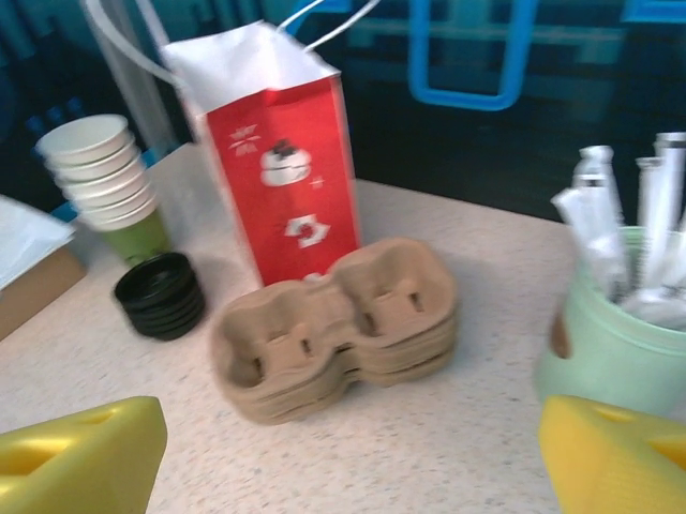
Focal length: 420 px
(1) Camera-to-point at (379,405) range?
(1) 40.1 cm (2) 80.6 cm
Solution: (1) 40.1 cm
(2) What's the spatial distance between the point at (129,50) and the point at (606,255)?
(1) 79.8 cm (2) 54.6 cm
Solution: (1) 79.8 cm
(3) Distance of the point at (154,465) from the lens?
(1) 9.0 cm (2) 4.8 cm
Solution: (1) 9.0 cm
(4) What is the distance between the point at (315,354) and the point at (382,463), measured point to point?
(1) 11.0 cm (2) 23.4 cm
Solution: (1) 11.0 cm
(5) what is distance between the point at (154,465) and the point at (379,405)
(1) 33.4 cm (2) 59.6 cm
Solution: (1) 33.4 cm
